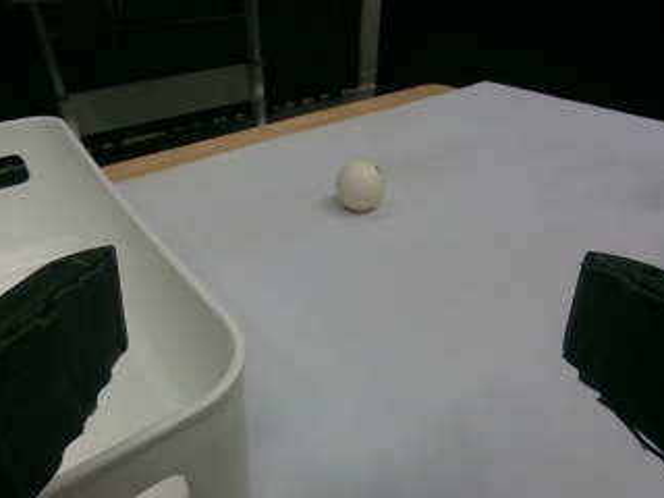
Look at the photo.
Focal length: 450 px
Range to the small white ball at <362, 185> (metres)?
0.356m
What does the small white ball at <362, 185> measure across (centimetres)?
3.8cm
